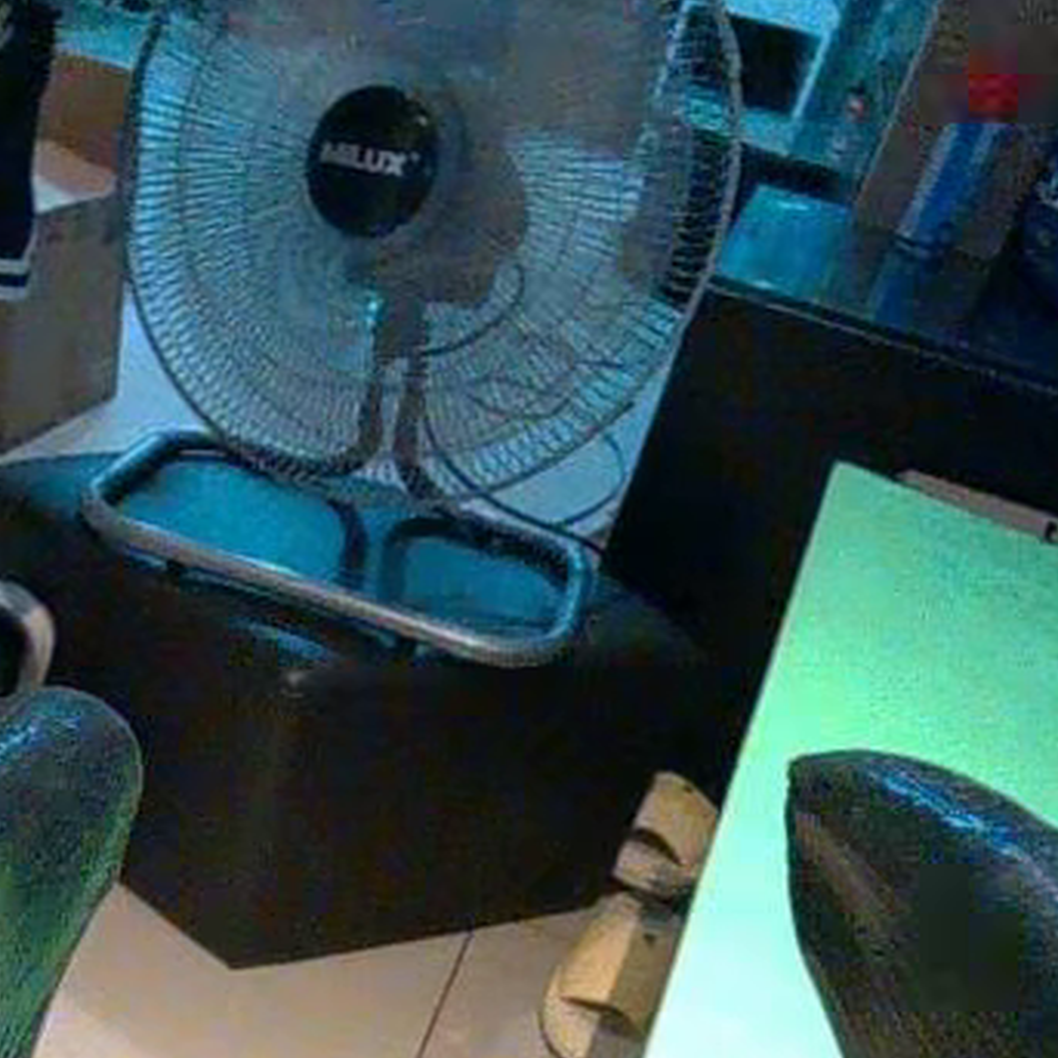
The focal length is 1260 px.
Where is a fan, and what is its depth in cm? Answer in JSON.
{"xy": [433, 155], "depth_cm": 77.4}
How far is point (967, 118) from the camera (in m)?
1.152
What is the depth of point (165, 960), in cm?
100.7
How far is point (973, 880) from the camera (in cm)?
7.9
